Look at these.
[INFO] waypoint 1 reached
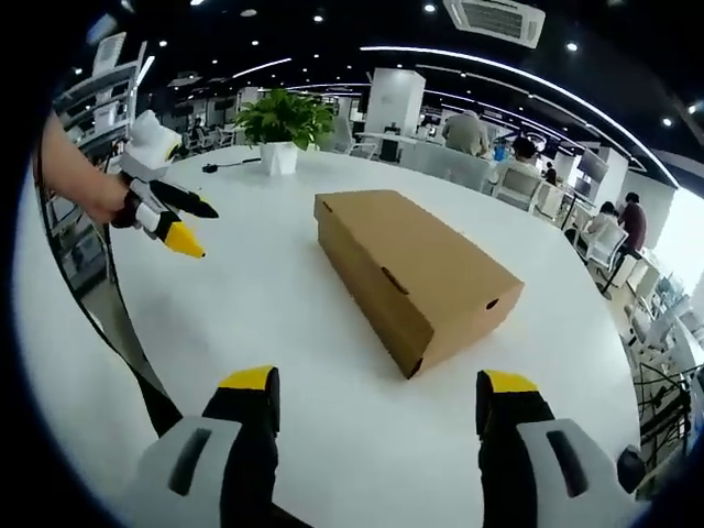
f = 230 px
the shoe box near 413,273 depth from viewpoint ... 22 centimeters
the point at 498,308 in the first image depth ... 23 centimeters
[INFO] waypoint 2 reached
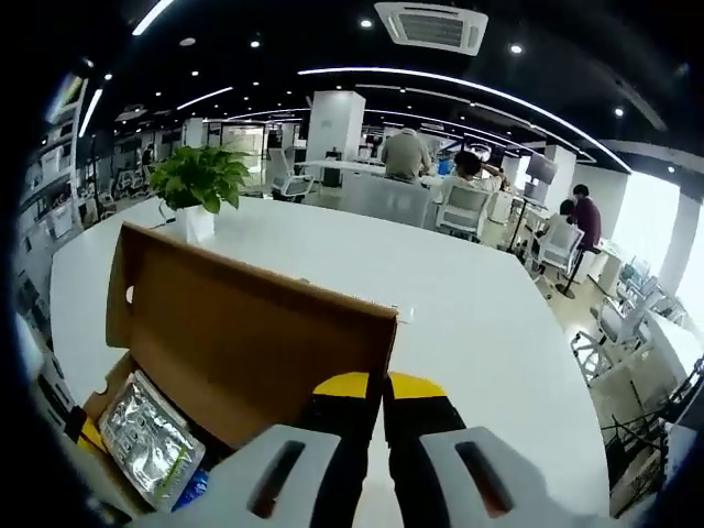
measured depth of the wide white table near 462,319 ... 48 centimeters
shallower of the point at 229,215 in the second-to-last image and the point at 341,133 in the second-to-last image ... the point at 229,215 in the second-to-last image
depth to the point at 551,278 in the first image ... 44 centimeters
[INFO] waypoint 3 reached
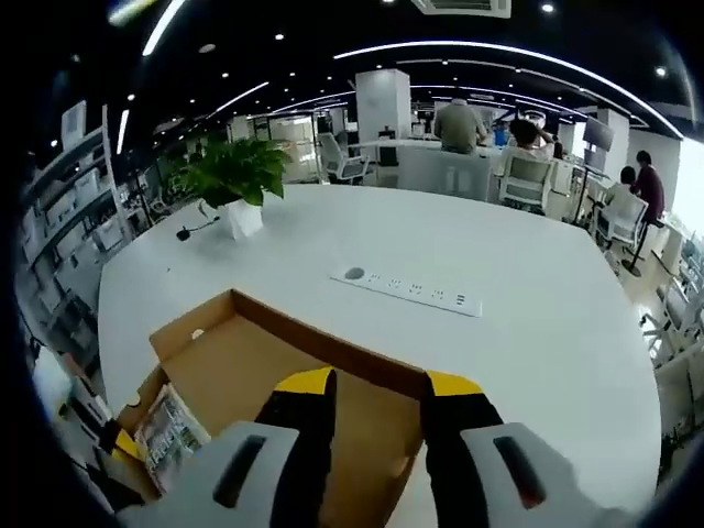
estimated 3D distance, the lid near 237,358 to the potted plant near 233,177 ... 53 centimeters
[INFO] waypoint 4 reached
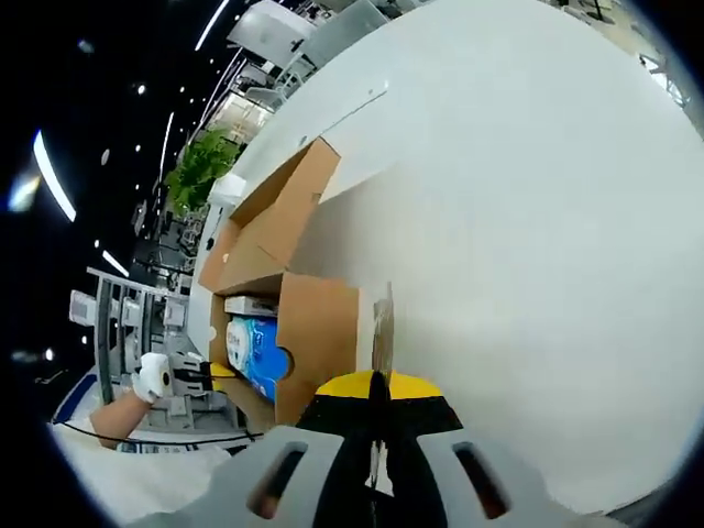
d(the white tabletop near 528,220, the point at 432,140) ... 15 centimeters
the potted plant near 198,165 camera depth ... 58 centimeters
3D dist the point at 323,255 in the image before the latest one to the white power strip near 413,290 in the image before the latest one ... 24 centimeters
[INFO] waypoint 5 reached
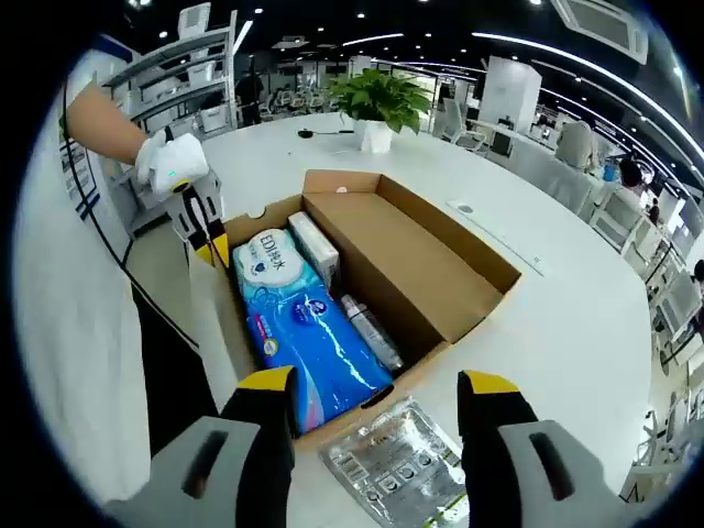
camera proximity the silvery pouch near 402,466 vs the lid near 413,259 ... the silvery pouch
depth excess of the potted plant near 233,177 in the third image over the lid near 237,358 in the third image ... 31 centimeters
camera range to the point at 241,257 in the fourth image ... 32 centimeters
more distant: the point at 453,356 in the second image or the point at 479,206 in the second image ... the point at 479,206 in the second image
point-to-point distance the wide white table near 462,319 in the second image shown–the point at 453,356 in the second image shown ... 12 centimeters
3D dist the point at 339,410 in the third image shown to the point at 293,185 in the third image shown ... 124 centimeters
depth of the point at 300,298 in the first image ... 30 centimeters
